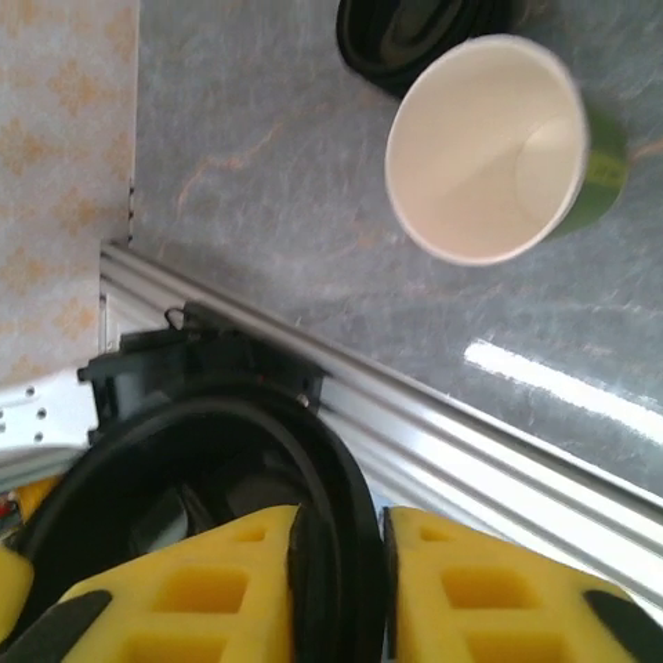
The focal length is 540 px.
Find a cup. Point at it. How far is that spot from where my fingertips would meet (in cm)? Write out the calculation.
Where the fingertips would meet: at (346, 530), depth ≈ 9.3 cm
Cup: at (488, 145), depth ≈ 28.5 cm
Forward = object depth - fingertip depth = 28.5 - 9.3 = 19.2 cm
Right of the fingertips ≈ 7.6 cm
Down from the fingertips ≈ -13.1 cm
Total distance = sqrt(forward^2 + right^2 + down^2) = sqrt(19.2^2 + 7.6^2 + (-13.1)^2) = 24.5 cm
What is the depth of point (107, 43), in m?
0.627
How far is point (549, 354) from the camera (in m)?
0.322
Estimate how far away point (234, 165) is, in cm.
49.5
